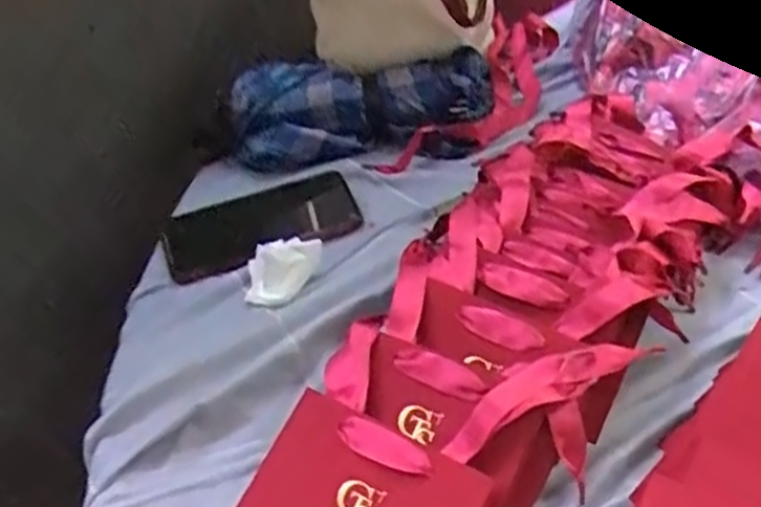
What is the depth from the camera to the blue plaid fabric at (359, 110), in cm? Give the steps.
Edges: (229, 121), (493, 98)
Physical size across the line of sight: about 24.4 cm
Size in the image = sqrt((493 - 229)^2 + (121 - 98)^2) = 265 px
Focal length: about 750 px
Distance = focal length * physical size / size in the image = 750 * 24.4 / 265 = 69.1 cm
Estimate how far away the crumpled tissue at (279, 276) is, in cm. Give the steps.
Edges: (247, 265), (319, 265)
Physical size across the line of sight: about 5.6 cm
Size in the image = 319 - 247 = 72 px
Distance = focal length * physical size / size in the image = 750 * 5.6 / 72 = 58.3 cm
